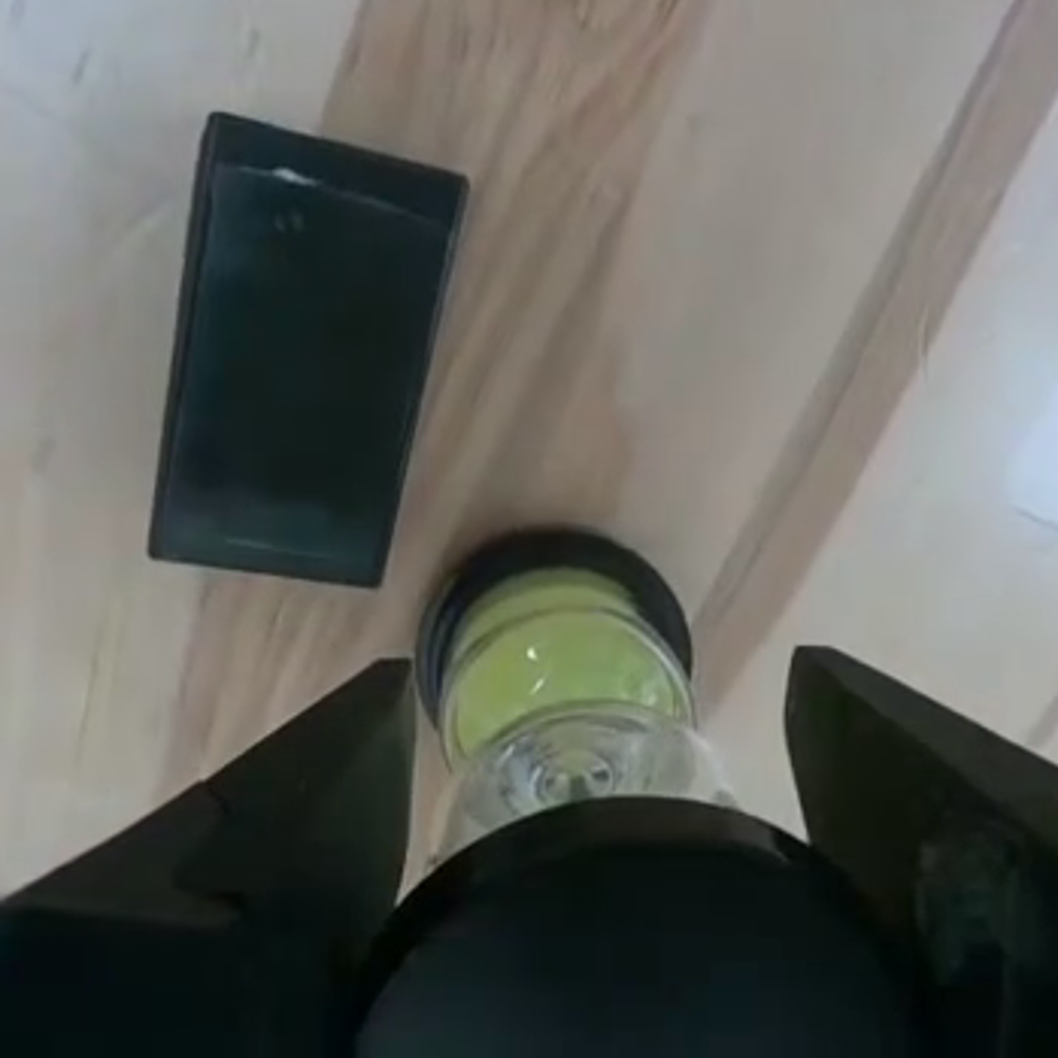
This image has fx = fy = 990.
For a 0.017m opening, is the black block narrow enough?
No.
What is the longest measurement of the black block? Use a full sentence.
In real life, the black block is about 0.061m long.
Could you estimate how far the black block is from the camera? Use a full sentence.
The photo places the black block at a depth of 0.134m.
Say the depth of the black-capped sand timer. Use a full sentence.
Seen from the camera, the black-capped sand timer lies at a depth of 0.135m.
